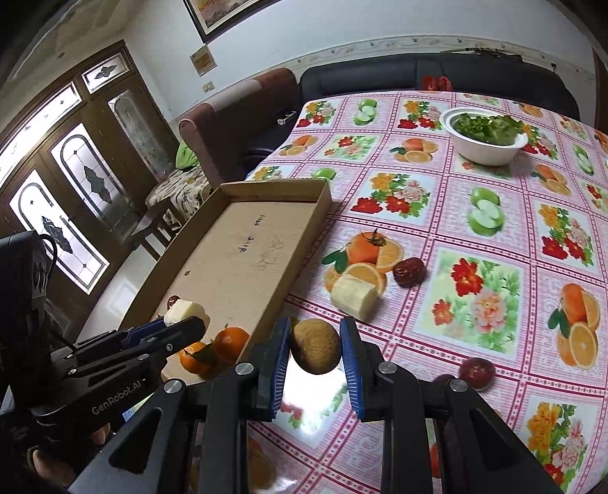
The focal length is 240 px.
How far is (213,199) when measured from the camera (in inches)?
15.23

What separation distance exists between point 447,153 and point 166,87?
130.72 inches

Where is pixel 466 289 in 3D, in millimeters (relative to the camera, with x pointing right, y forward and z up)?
(148, 181, -37)

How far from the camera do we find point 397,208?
0.279 meters

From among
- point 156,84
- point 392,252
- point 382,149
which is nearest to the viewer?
point 392,252

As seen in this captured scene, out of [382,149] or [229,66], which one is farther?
[229,66]

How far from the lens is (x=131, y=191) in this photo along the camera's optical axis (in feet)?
7.914

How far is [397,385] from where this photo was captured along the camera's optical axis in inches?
2.55

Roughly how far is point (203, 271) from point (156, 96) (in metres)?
3.397

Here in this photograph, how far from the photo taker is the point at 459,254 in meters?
0.207

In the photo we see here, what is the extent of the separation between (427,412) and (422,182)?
30.1 cm

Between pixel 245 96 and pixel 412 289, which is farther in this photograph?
pixel 245 96

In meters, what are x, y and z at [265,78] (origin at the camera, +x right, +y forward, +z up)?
(-0.284, 1.392, 1.207)

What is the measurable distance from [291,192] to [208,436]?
0.325m

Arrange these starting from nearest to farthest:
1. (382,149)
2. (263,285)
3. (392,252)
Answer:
(392,252)
(263,285)
(382,149)

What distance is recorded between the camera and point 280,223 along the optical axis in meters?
0.327

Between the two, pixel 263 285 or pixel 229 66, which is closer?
pixel 263 285

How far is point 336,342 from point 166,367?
23.2 cm

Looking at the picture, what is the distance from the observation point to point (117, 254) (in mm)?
2372

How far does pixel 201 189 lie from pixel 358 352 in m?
1.752

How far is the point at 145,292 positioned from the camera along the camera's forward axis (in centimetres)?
28.5

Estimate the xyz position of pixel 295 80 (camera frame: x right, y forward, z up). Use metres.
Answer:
(-0.083, 1.582, 1.328)

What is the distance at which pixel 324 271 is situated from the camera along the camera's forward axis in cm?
25.3
